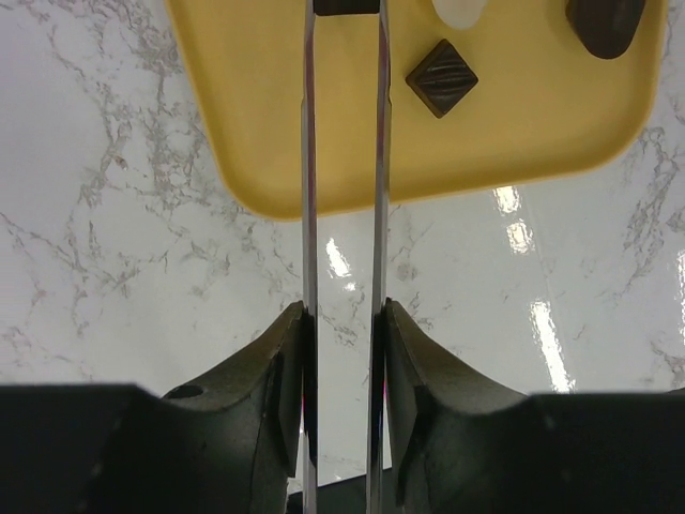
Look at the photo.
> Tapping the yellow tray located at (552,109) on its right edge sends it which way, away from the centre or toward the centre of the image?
toward the centre
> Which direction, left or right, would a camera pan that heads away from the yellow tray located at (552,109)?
left
